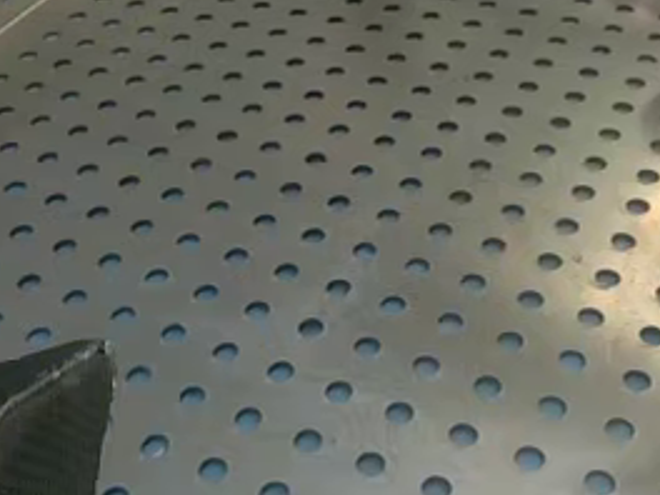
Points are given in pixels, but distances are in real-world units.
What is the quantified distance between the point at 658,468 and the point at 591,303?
2.04 inches

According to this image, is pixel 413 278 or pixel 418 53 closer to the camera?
pixel 413 278

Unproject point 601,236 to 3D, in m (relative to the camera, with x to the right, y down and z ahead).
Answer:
(0.074, -0.003, 0.267)

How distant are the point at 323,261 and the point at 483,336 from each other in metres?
0.050

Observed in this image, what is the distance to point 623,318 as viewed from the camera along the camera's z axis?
0.802 feet

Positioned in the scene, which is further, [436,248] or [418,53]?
[418,53]

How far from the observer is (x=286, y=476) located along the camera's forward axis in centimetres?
21.4

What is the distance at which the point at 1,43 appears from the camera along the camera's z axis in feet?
1.186

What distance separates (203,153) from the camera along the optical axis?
305mm

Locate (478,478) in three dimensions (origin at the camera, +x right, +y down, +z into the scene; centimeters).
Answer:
(3.2, 5.1, 21.1)

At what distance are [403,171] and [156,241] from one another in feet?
0.247

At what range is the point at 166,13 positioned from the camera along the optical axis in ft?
1.230

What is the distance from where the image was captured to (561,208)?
276mm

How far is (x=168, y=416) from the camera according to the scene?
229 millimetres

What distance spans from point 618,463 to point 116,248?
0.145 m

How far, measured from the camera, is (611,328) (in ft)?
0.793

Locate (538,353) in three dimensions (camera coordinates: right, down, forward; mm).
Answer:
(51, 26, 237)

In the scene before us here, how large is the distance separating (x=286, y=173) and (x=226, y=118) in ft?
0.118

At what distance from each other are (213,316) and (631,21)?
0.194 metres

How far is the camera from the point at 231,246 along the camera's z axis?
27.3cm
